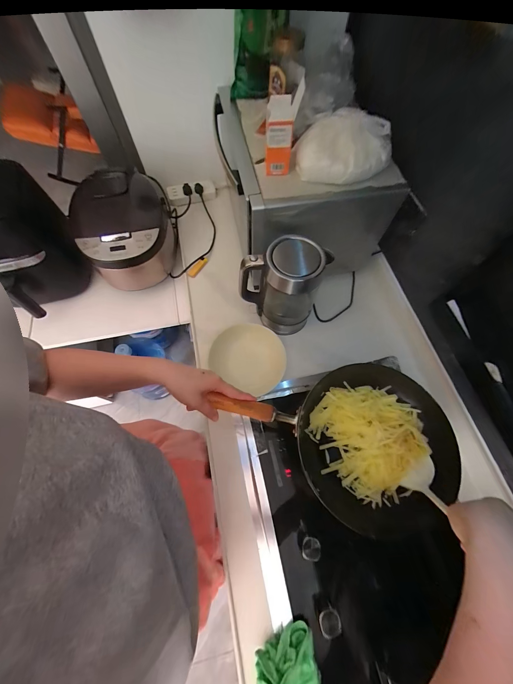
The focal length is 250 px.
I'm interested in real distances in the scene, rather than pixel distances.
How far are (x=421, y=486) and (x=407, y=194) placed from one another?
1.972 feet

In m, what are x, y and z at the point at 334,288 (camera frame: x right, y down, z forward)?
(0.215, -0.146, 0.682)

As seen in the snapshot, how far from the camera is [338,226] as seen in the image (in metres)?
0.586

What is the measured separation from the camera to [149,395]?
1284mm

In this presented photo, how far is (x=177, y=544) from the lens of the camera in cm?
32.2

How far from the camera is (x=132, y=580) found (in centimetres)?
19.8

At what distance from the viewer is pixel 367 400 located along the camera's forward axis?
539 millimetres

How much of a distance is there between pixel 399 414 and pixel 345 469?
163mm

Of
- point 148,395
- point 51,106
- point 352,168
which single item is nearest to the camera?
point 352,168

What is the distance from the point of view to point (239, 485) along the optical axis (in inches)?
41.31

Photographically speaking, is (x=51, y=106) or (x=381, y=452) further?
(x=51, y=106)

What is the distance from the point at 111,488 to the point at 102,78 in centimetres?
104.2

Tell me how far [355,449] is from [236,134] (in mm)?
898

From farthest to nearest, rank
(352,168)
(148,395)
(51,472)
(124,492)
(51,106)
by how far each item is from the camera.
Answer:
(51,106), (148,395), (352,168), (124,492), (51,472)

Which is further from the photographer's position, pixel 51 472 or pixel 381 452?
pixel 381 452

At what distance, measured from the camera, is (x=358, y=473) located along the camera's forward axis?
500mm

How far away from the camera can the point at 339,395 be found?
0.541 metres

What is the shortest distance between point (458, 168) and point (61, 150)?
92.82 inches

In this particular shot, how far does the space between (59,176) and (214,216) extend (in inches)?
64.26

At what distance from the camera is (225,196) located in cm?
93.0

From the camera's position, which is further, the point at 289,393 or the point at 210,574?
the point at 289,393

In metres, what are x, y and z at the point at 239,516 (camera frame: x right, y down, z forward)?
(-0.066, 0.691, 0.983)

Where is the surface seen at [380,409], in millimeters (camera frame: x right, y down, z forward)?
(264, 144, 528)
